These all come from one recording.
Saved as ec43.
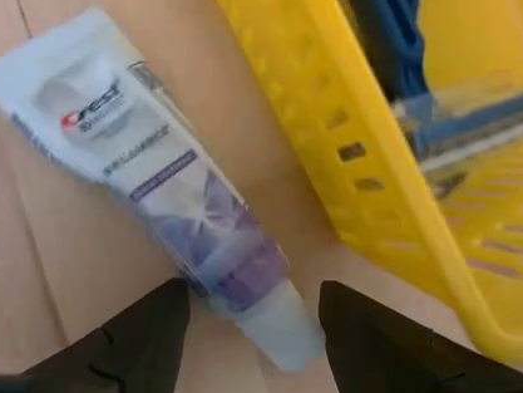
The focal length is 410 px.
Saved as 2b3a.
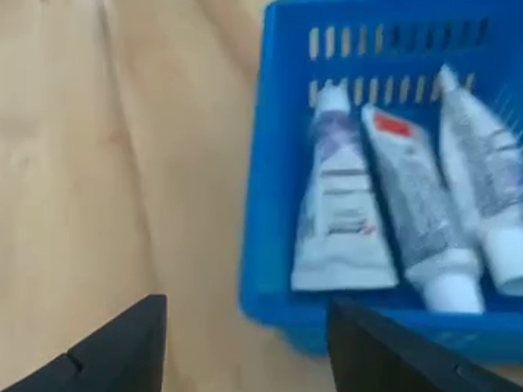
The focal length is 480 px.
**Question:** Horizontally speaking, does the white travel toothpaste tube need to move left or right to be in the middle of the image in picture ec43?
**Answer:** right

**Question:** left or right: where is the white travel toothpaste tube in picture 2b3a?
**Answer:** right

